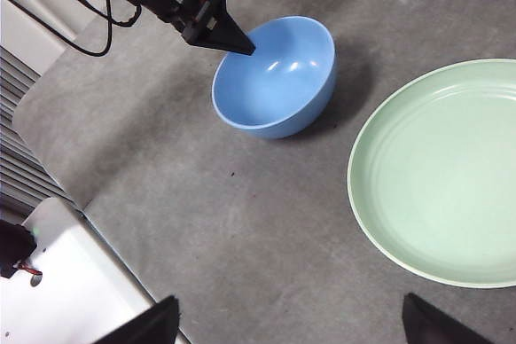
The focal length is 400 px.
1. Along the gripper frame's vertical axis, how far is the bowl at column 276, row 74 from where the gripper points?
5 cm up
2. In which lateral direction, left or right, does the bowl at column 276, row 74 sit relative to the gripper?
Left
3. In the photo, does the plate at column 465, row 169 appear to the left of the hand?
No
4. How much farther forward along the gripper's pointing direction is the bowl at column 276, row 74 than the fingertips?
Roughly 38 cm
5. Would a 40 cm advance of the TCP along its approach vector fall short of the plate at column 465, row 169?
No
